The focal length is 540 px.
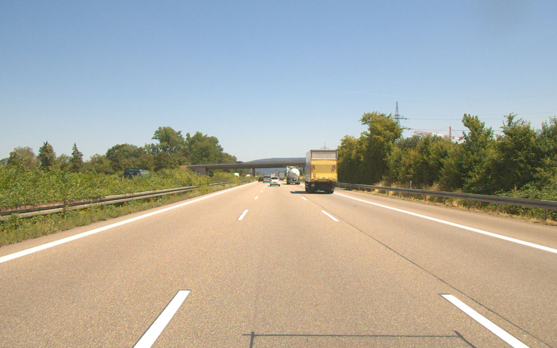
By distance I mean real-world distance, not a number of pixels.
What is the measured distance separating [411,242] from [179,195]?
25638 millimetres

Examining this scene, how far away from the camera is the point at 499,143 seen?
100 feet

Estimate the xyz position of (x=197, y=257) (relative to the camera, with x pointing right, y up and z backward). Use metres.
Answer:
(-1.50, -1.49, -10.05)

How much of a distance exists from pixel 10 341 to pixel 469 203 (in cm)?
2644

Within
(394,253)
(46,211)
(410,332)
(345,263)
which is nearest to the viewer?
(410,332)

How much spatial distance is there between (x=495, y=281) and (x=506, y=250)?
12.3 ft

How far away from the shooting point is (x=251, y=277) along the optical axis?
27.0 feet

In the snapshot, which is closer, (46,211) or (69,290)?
(69,290)

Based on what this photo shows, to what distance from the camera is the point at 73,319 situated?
5750mm

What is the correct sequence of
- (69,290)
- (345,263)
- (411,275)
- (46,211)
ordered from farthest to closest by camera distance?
(46,211), (345,263), (411,275), (69,290)

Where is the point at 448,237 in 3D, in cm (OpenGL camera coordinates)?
(442, -157, -1399)

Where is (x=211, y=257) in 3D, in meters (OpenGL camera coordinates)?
(-1.27, -1.50, -10.14)

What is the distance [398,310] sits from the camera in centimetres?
619

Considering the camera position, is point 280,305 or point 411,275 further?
point 411,275

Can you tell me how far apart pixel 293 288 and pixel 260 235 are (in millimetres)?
6473

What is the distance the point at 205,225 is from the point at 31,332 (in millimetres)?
11334

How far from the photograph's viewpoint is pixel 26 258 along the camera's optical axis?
986cm

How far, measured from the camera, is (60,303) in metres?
6.40

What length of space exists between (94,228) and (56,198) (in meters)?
1.41

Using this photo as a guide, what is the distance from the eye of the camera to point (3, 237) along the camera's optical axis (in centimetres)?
1150

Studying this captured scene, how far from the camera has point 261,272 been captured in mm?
8677

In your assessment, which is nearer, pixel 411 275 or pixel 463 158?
pixel 411 275

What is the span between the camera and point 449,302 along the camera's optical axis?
662 cm
